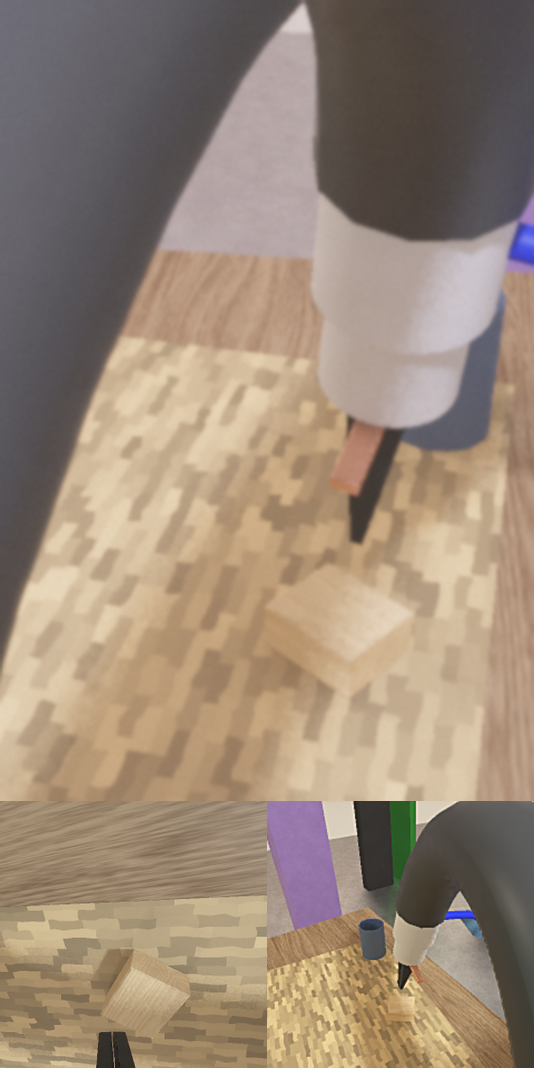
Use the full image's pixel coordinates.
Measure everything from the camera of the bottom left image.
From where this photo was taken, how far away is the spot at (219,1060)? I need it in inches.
It's 10 in away.
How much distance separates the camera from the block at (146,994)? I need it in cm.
Maybe 19 cm.
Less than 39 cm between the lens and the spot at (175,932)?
yes
